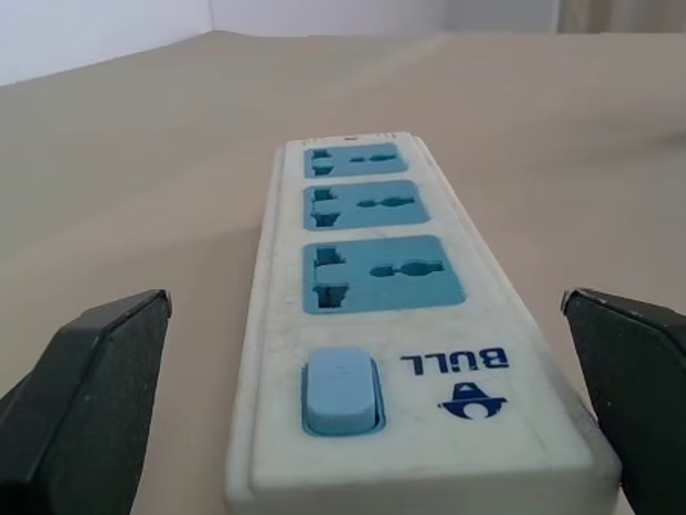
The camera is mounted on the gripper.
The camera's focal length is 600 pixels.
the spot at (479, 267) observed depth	13 cm
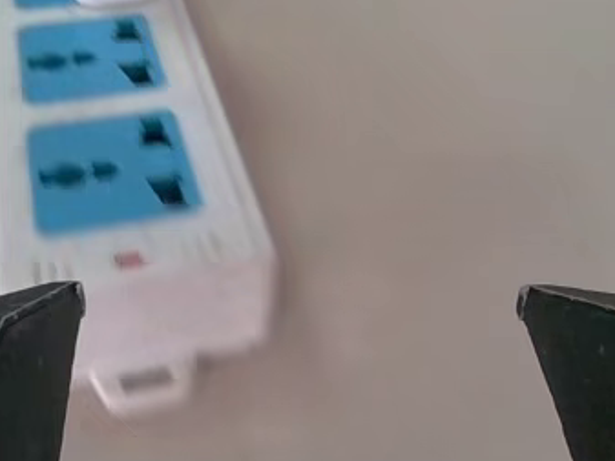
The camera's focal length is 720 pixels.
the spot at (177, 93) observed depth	18 cm
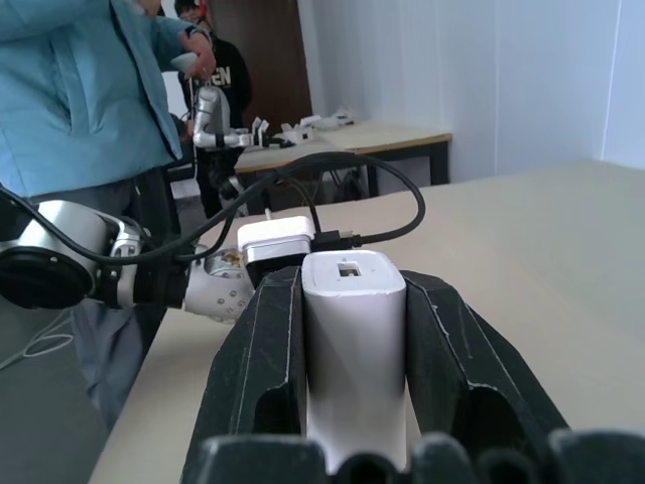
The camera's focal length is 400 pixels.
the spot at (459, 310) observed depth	7 cm
